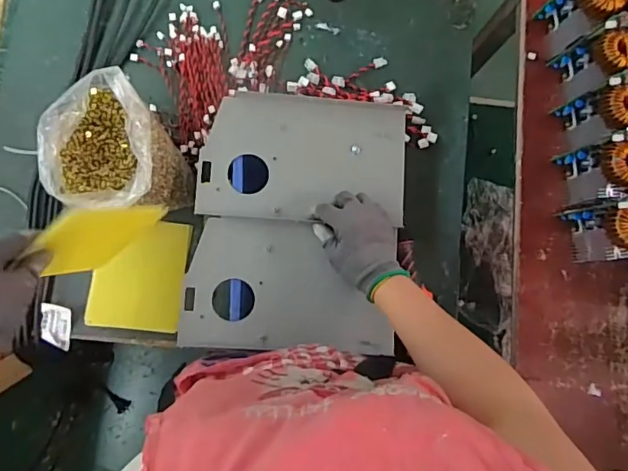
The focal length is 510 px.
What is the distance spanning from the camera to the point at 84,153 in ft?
2.15

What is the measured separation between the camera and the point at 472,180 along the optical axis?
1191mm

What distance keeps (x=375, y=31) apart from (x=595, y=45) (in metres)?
0.32

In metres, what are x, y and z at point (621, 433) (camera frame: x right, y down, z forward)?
(0.421, 0.271, 0.705)

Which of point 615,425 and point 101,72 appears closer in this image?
point 101,72

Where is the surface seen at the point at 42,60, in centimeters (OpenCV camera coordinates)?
(-40.0, -25.9, 75.9)

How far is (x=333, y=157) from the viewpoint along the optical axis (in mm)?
696

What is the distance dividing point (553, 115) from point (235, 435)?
66.4 cm

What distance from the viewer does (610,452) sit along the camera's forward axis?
697 mm

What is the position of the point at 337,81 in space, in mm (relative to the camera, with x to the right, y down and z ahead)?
(36, -236, 787)

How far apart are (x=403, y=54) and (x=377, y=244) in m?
0.35

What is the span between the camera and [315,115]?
0.70 m

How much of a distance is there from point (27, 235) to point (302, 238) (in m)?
0.31

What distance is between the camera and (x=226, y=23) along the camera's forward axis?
792 mm

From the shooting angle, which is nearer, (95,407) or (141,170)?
(141,170)

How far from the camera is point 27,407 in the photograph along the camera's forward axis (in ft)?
4.40

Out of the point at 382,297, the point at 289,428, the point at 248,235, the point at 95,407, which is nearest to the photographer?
the point at 289,428

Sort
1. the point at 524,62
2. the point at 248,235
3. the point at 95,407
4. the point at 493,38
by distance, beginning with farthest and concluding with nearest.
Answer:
the point at 95,407
the point at 493,38
the point at 524,62
the point at 248,235

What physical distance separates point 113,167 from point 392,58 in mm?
451

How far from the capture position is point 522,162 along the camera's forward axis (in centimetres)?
74.2

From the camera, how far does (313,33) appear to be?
31.73 inches

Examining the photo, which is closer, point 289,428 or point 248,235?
point 289,428

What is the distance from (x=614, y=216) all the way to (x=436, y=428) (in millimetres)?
453
